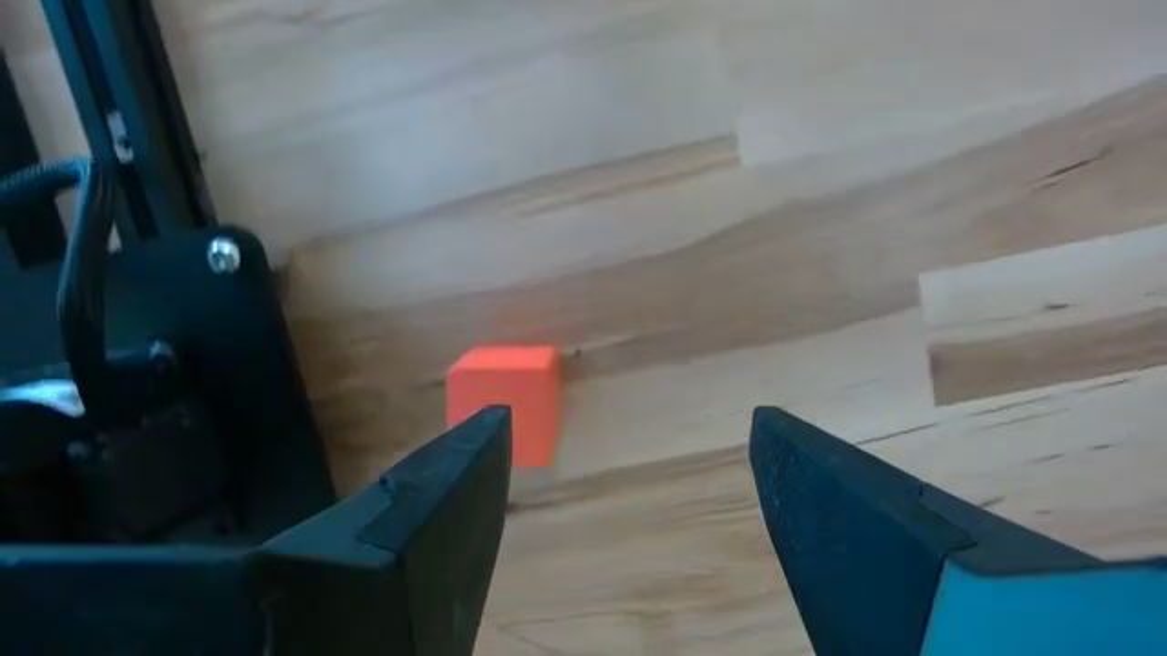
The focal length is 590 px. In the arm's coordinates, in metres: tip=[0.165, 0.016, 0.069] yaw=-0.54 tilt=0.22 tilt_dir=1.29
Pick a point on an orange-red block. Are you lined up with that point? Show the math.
Orange-red block: pixel (504, 374)
Going straight down, the gripper lands at: (634, 356)
Gap right in the image: about -0.037 m
Gap up in the image: about 0.000 m
Image right, in the arm's axes = (cos(yaw), sin(yaw)) = (cos(-0.54), sin(-0.54)) = (0.858, -0.514)
Image up, in the arm's axes = (-sin(yaw), cos(yaw)) = (0.514, 0.858)
Move = gap right * image right + gap up * image up = -0.037 * (0.858, -0.514) + 0.000 * (0.514, 0.858) = (-0.032, 0.019) m
Target = tip + move = (0.165, 0.016) + (-0.032, 0.019) = (0.133, 0.035) m
Distance to move = sqrt((-0.032)^2 + 0.019^2) = 0.037 m
Lined up (within 0.02 m)? 0.037 >= 0.02, so no
